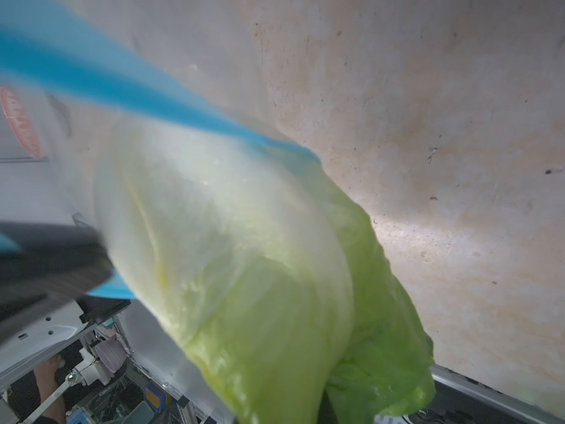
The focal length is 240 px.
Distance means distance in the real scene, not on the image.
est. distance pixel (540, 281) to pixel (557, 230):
4.1 centimetres
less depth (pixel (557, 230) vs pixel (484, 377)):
pixel (557, 230)
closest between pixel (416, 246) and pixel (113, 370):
pixel (416, 246)
